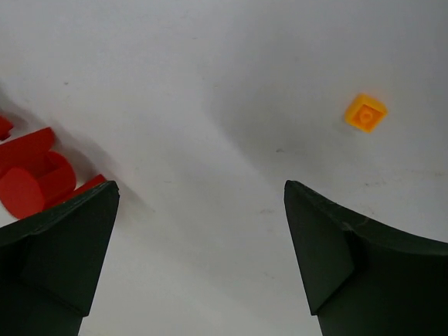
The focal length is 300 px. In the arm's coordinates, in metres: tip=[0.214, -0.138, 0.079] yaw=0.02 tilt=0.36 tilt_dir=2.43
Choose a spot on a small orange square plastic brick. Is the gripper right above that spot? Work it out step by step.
Small orange square plastic brick: at (365, 112)
Going straight down, the gripper lands at: (231, 116)
Error right in the image ≈ 0.079 m
Error up in the image ≈ 0.020 m
Image right, in the arm's axes = (cos(yaw), sin(yaw)) = (cos(0.02), sin(0.02)) = (1.000, 0.020)
Image up, in the arm's axes = (-sin(yaw), cos(yaw)) = (-0.020, 1.000)
Move = error right * image right + error up * image up = 0.079 * (1.000, 0.020) + 0.020 * (-0.020, 1.000) = (0.079, 0.022) m
Target = tip + move = (0.214, -0.138) + (0.079, 0.022) = (0.293, -0.116) m
Length of the move = sqrt(0.079^2 + 0.022^2) = 0.082 m
Lined up (within 0.02 m)? 0.082 >= 0.02, so no
